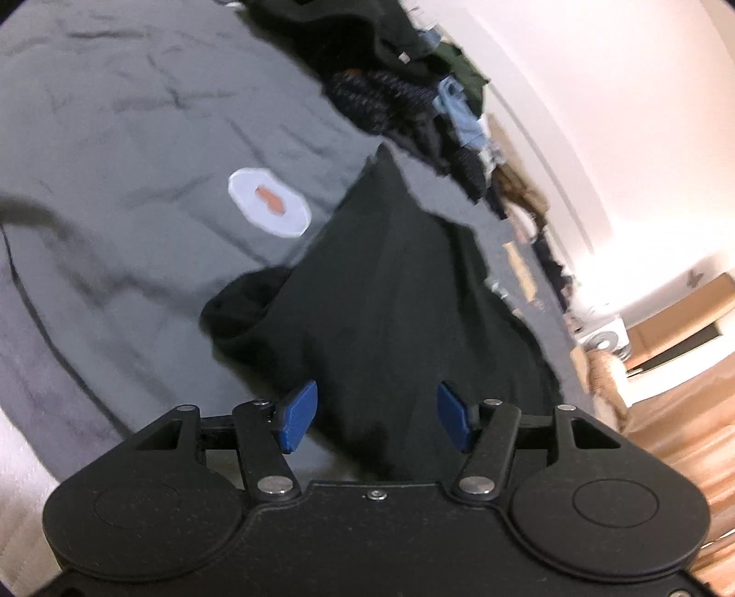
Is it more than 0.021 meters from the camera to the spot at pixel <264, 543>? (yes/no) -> Yes.
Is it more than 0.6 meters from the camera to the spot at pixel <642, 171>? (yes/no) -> Yes.
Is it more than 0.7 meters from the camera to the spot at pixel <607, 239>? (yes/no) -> Yes.
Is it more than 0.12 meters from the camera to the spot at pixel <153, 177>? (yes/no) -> Yes.
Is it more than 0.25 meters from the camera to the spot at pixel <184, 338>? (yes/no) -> No.
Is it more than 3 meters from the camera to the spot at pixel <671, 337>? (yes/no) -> No.
